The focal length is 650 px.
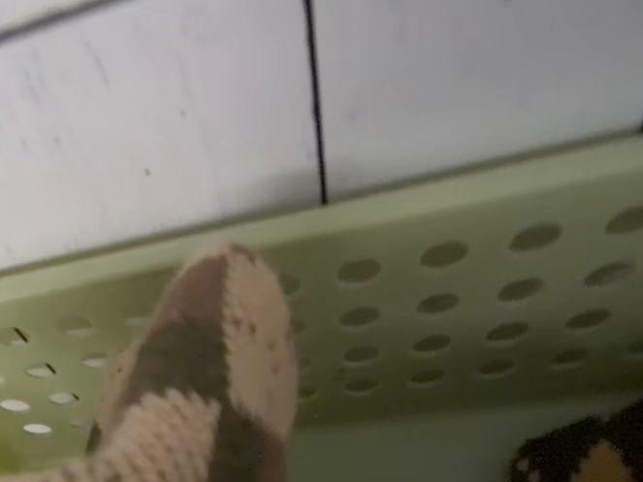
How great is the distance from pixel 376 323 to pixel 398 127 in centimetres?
4.6

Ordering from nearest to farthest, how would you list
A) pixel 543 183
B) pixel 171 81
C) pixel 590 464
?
pixel 171 81, pixel 543 183, pixel 590 464

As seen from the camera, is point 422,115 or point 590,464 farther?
point 590,464

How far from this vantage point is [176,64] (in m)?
0.106

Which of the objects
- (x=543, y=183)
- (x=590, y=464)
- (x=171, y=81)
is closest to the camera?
(x=171, y=81)

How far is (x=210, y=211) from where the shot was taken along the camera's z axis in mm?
134

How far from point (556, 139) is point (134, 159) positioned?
2.93 inches

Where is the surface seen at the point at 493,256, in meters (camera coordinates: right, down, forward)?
(0.030, 0.004, 0.145)

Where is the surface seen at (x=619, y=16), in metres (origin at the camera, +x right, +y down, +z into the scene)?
(0.039, -0.029, 0.120)

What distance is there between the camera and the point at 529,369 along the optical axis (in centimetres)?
18.1

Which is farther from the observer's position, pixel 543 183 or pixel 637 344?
pixel 637 344

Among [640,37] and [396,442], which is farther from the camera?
[396,442]

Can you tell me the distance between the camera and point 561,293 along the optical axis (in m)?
0.159

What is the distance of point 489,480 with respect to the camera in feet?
0.602

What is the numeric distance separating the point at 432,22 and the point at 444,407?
0.353 ft

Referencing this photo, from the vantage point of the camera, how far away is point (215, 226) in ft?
0.452

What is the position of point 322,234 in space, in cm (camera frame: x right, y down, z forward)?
(-0.1, -0.1, 13.2)

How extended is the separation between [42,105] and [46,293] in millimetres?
43

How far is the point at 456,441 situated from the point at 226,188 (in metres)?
0.098

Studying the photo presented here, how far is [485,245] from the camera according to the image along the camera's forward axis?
14.3cm

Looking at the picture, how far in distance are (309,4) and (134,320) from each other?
0.073 meters

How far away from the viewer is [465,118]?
0.427 feet

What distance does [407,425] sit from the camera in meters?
0.191
